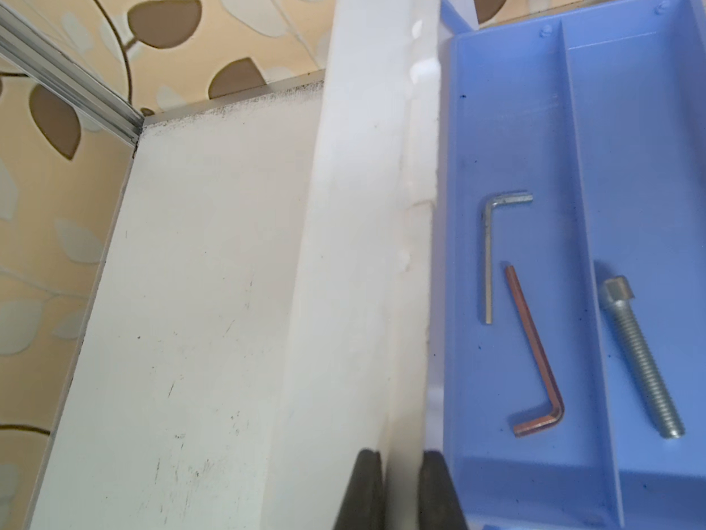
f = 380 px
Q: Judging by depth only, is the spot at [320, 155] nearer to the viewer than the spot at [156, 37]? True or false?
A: true
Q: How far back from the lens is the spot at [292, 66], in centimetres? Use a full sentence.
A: The distance between the lens and the spot at [292, 66] is 51.2 centimetres.
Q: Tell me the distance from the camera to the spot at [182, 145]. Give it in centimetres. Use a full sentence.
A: The spot at [182, 145] lies at roughly 54.8 centimetres from the camera.
